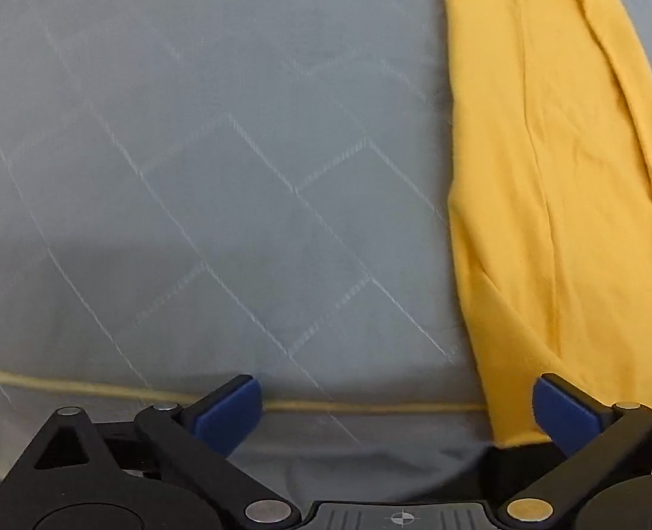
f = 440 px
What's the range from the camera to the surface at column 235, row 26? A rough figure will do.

Around 20 centimeters.

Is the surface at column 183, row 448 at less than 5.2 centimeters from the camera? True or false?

False.

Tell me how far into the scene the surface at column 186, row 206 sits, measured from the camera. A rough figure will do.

Around 16 centimeters.

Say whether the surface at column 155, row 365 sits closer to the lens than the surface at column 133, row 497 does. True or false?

False.

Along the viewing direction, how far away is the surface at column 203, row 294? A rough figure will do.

Around 16 centimeters.

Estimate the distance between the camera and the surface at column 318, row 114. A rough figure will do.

Around 19 centimeters.

